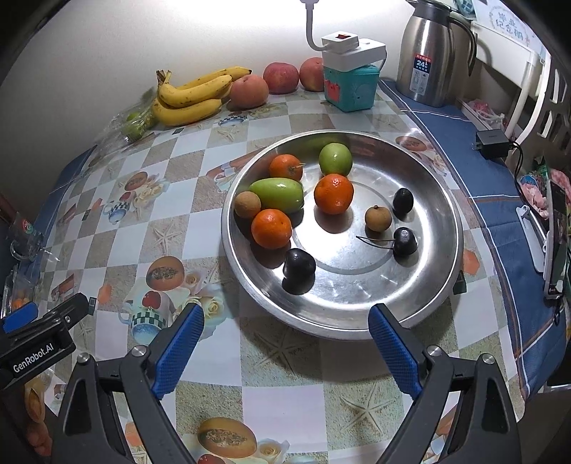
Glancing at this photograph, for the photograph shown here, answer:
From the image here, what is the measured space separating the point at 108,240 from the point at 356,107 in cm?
45.7

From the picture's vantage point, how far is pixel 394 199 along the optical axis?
0.21m

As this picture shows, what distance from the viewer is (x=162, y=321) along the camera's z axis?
187mm

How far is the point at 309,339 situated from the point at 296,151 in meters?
0.21

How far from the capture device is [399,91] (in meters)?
0.37

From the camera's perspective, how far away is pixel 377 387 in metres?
0.14

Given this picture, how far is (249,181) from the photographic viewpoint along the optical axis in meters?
0.23

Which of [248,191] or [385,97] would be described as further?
[385,97]

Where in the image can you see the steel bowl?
(443, 200)

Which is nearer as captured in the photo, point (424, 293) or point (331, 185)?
point (424, 293)

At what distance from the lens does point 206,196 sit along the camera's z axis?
0.845 ft

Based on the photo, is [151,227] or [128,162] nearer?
[151,227]

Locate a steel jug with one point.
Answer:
[434,54]

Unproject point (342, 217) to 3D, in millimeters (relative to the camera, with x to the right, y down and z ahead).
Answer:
(60, -29, 220)

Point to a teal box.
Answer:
[352, 87]

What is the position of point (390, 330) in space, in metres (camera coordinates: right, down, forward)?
(0.046, 0.037, 0.082)

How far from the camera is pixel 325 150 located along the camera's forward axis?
8.82 inches

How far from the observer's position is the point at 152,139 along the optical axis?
14.17 inches

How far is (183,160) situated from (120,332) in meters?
0.26

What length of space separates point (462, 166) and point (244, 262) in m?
0.35
